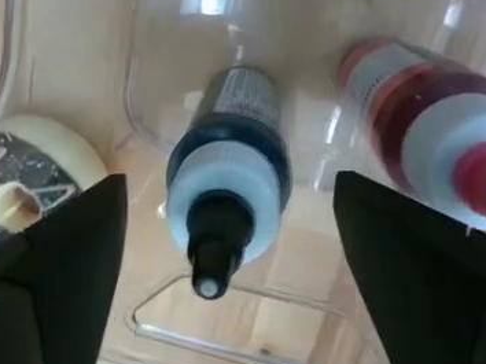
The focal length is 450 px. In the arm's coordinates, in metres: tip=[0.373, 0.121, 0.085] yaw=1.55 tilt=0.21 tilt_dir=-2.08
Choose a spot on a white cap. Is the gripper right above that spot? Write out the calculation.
White cap: at (224, 166)
Going straight down, the gripper lands at: (243, 196)
Offset right in the image ≈ -0.004 m
Offset up in the image ≈ 0.011 m
Image right, in the arm's axes = (cos(yaw), sin(yaw)) = (cos(1.55), sin(1.55)) = (0.021, 1.000)
Image up, in the arm's axes = (-sin(yaw), cos(yaw)) = (-1.000, 0.021)
Move = offset right × image right + offset up × image up = -0.004 × (0.021, 1.000) + 0.011 × (-1.000, 0.021) = (-0.011, -0.004) m
Goal = tip + move = (0.373, 0.121) + (-0.011, -0.004) = (0.362, 0.117) m
Length of the move = √((-0.011)² + (-0.004)²) = 0.012 m
Lined up (within 0.02 m)? 0.012 < 0.02, so yes
